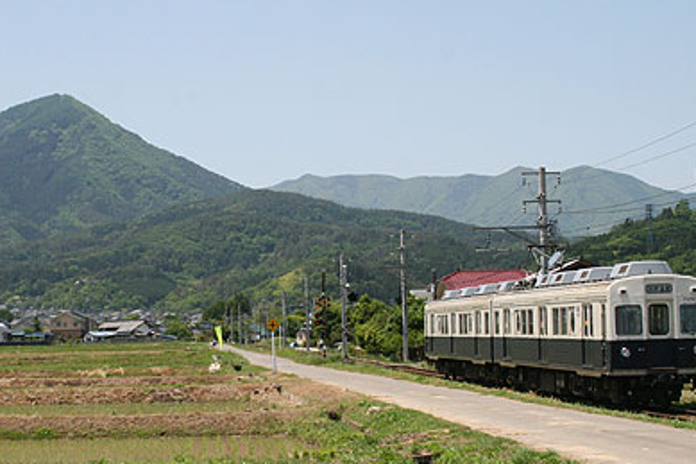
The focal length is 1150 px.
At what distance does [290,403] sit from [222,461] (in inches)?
558

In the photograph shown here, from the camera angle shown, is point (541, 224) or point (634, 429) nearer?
point (634, 429)

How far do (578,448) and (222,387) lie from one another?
24.8 m

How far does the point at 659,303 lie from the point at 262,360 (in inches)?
2068

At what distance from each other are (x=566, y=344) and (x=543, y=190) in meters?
15.2

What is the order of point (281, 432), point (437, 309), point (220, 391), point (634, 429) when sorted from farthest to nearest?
point (437, 309)
point (220, 391)
point (281, 432)
point (634, 429)

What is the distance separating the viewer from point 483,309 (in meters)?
37.3

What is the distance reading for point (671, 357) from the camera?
83.1 ft

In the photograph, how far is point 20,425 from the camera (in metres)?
25.0

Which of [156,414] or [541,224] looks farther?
[541,224]

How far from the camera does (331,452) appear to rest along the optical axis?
19301 millimetres

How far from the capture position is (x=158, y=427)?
25018 millimetres

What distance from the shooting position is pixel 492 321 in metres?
36.2

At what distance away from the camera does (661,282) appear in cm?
2568

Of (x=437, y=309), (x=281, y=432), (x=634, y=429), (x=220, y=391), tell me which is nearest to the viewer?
(x=634, y=429)

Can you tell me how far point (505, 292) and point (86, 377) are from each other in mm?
21110

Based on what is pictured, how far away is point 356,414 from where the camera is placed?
2566cm

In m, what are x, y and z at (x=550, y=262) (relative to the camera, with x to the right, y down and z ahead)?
(7.23, 1.10, 41.84)

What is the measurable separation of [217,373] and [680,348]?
98.1ft

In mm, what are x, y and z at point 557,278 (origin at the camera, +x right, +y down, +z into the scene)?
(5530, 1241, 30915)

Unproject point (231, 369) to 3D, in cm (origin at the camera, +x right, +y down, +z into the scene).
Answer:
(-576, 684, 5678)

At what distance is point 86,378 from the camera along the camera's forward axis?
46.7m

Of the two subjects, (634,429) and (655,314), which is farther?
(655,314)
